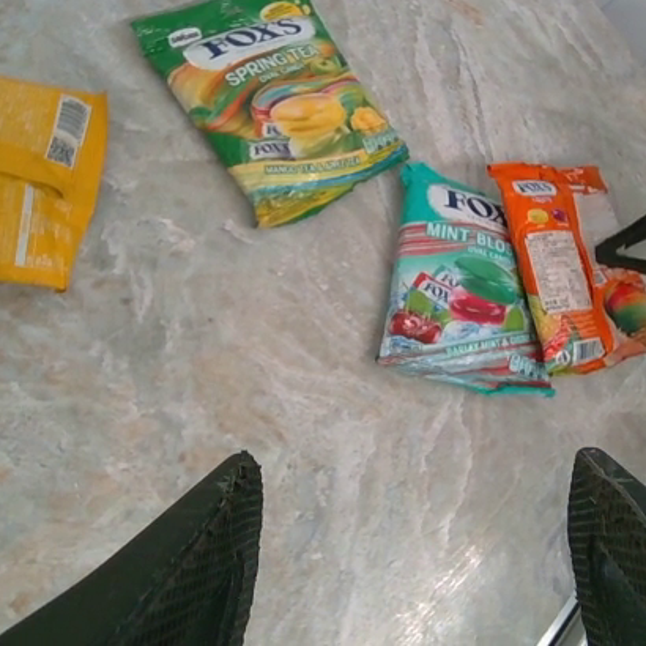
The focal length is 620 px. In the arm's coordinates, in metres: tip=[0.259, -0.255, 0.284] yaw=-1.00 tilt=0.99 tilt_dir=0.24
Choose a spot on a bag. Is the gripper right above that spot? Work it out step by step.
Bag: at (257, 71)
Going straight down, the gripper lands at: (180, 532)
Error right in the picture: about 0.003 m
Error up in the picture: about 0.283 m
Picture right, in the arm's axes = (cos(yaw), sin(yaw)) = (cos(-1.00), sin(-1.00)) = (0.540, -0.841)
Picture up, in the arm's axes = (-sin(yaw), cos(yaw)) = (0.841, 0.540)
Move = error right * picture right + error up * picture up = 0.003 * (0.540, -0.841) + 0.283 * (0.841, 0.540) = (0.240, 0.150) m
New position = tip + move = (0.259, -0.255) + (0.240, 0.150) = (0.499, -0.105) m
Length of the move = sqrt(0.240^2 + 0.150^2) = 0.283 m
Lined up (within 0.02 m)? 0.283 >= 0.02, so no
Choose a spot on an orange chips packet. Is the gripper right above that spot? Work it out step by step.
Orange chips packet: at (590, 308)
Going straight down, the gripper lands at: (180, 532)
Error right in the picture: about 0.255 m
Error up in the picture: about 0.151 m
Picture right, in the arm's axes = (cos(yaw), sin(yaw)) = (cos(-1.00), sin(-1.00)) = (0.540, -0.841)
Picture up, in the arm's axes = (-sin(yaw), cos(yaw)) = (0.841, 0.540)
Move = error right * picture right + error up * picture up = 0.255 * (0.540, -0.841) + 0.151 * (0.841, 0.540) = (0.265, -0.133) m
New position = tip + move = (0.259, -0.255) + (0.265, -0.133) = (0.524, -0.388) m
Length of the move = sqrt(0.265^2 + (-0.133)^2) = 0.297 m
Lined up (within 0.02 m)? 0.297 >= 0.02, so no
